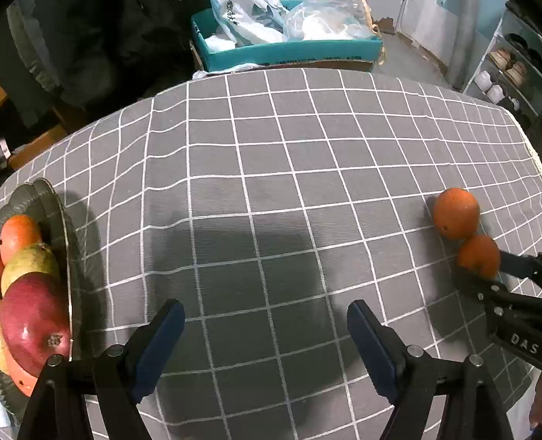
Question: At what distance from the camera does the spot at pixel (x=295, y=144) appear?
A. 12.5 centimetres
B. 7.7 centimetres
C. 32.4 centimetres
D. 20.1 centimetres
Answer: D. 20.1 centimetres

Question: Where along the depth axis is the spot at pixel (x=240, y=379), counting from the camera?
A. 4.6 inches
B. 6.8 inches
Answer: A. 4.6 inches

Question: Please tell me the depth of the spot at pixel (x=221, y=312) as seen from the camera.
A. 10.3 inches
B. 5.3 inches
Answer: B. 5.3 inches

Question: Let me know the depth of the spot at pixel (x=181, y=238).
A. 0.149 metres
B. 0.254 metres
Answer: A. 0.149 metres

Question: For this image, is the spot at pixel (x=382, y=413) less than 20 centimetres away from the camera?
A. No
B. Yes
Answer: B. Yes

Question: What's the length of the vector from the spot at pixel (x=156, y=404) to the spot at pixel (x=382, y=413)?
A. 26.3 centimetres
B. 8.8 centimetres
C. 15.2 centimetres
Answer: C. 15.2 centimetres

